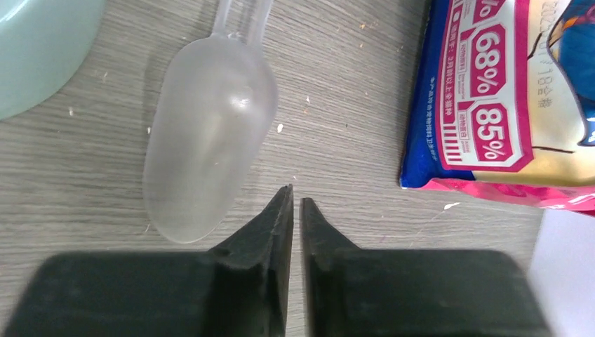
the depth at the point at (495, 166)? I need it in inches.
8.2 inches
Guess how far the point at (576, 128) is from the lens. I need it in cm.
16.2 centimetres
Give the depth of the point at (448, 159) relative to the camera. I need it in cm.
23.2 centimetres
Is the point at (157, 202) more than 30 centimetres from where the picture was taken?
no
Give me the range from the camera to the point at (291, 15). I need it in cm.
19.8 centimetres
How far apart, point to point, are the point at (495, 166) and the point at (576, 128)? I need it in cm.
5.1 centimetres
